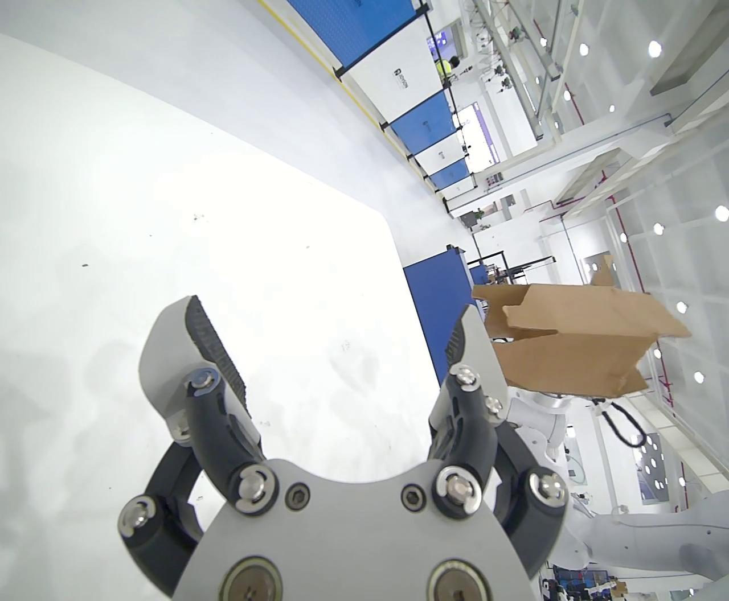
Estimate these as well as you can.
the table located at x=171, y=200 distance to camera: 25 cm
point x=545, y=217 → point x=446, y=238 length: 326 cm
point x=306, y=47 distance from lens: 259 cm
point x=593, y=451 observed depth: 584 cm
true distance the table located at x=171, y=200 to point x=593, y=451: 862 cm
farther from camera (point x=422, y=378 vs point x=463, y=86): point x=463, y=86
